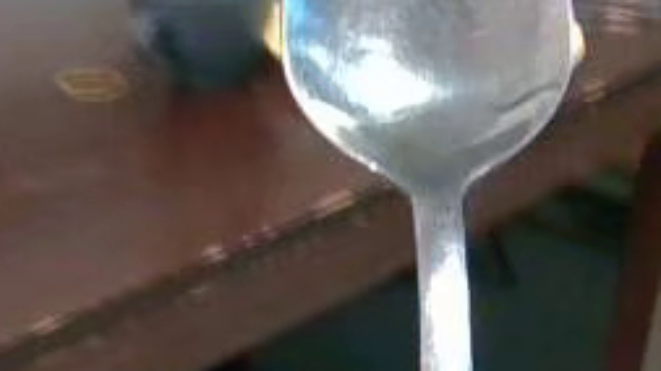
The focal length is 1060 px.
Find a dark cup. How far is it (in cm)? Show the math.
Location: (212, 37)
Opposite edges: (134, 22), (262, 22)
Apparent size = 262 − 134 = 128 px
Actual size ≈ 7.5 cm
Distance from the camera = focal length × actual size ÷ apparent size = 1060 × 7.5 ÷ 128 = 62.1 cm
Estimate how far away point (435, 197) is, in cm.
13.0
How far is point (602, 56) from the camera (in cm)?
70.4
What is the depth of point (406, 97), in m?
0.131
